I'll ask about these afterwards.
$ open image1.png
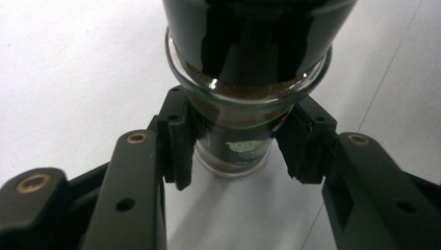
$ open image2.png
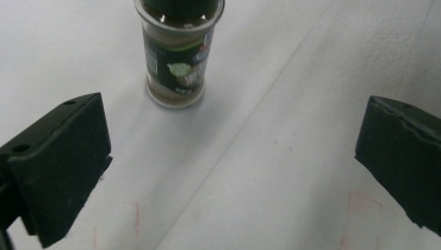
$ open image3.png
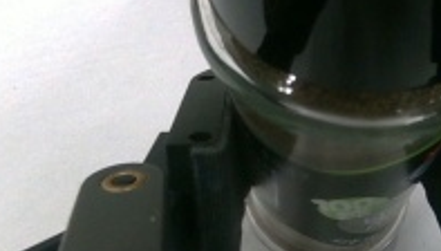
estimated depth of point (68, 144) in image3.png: 14.4 centimetres
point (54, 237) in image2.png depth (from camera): 6.3 centimetres
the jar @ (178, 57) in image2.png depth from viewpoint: 13.0 centimetres
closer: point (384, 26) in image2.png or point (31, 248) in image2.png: point (31, 248) in image2.png
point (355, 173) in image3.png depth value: 5.9 centimetres
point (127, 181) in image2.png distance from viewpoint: 15.4 centimetres
